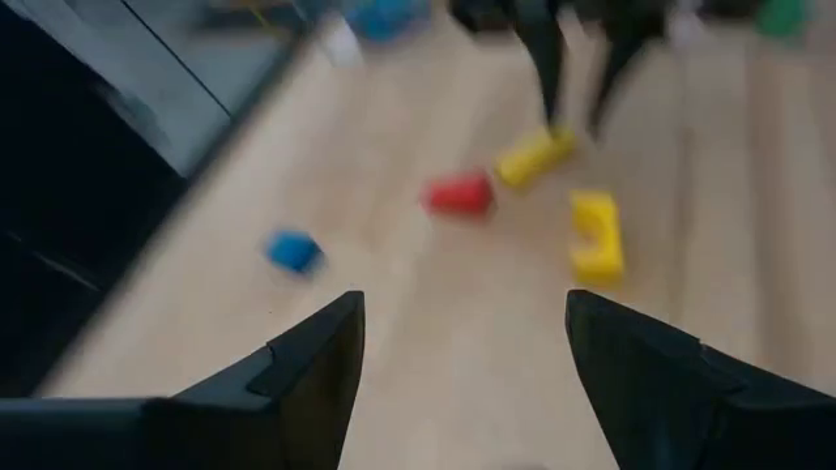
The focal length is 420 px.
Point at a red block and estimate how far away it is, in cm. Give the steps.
Pixel: (460, 195)
Opposite edges: (427, 193), (491, 193)
Apparent size = 491 - 427 = 64 px
Physical size ≈ 5.7 cm
Depth = focal length × physical size / apparent size = 420 × 5.7 / 64 = 37.4 cm
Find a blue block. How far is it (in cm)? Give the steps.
Pixel: (294, 252)
Opposite edges: (272, 242), (316, 258)
Apparent size = √((316 - 272)² + (258 - 242)²) = 47 px
Physical size ≈ 4.1 cm
Depth = focal length × physical size / apparent size = 420 × 4.1 / 47 = 36.6 cm
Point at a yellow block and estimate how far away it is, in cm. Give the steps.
Pixel: (532, 158)
Opposite edges: (527, 143), (546, 170)
Apparent size = √((546 - 527)² + (170 - 143)²) = 33 px
Physical size ≈ 3.0 cm
Depth = focal length × physical size / apparent size = 420 × 3.0 / 33 = 38.2 cm
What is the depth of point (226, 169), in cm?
48.1
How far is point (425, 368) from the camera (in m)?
0.300
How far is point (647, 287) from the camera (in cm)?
29.4
